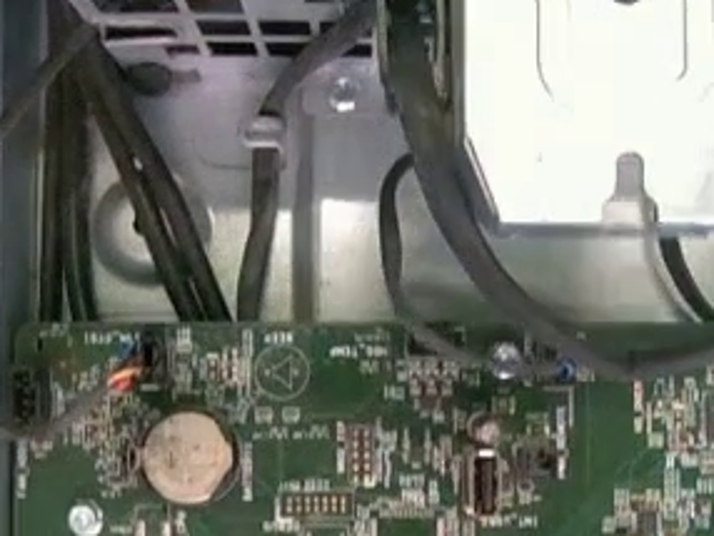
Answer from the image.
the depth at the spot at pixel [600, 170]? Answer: Around 14.5 centimeters.
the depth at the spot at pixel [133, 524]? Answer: Around 22.1 centimeters.
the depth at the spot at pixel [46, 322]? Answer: Around 22.7 centimeters.
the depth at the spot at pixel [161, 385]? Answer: Around 22.4 centimeters.
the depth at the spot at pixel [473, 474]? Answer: Around 20.9 centimeters.
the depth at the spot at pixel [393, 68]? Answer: Around 16.4 centimeters.
